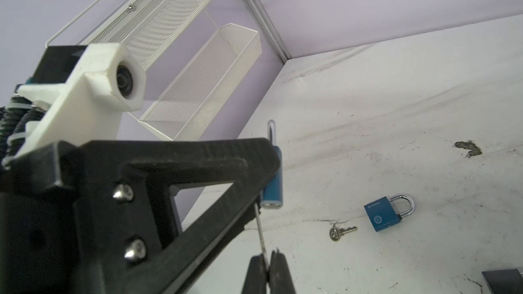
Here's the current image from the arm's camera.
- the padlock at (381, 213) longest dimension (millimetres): 63
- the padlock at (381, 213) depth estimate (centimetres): 32.0
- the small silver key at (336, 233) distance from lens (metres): 0.354
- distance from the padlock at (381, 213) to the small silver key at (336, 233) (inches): 2.9
